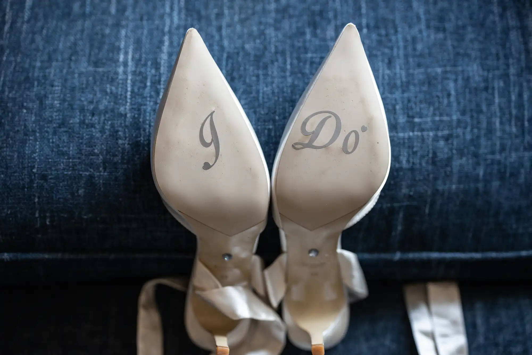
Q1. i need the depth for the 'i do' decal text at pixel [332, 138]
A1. around 50.2cm

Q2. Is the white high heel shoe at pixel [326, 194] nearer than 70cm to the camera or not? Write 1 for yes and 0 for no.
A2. 1

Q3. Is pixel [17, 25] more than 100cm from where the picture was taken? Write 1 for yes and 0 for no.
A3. 0

